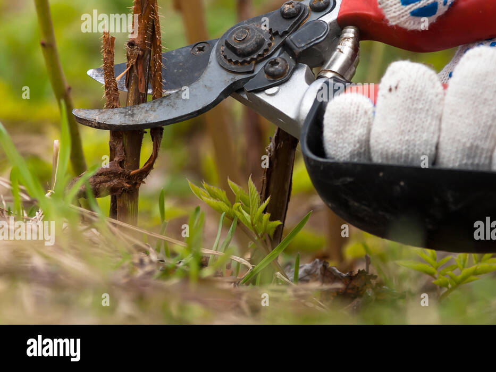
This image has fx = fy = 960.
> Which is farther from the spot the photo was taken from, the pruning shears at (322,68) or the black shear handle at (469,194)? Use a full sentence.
Given the pruning shears at (322,68) and the black shear handle at (469,194), the farther one from the lens is the pruning shears.
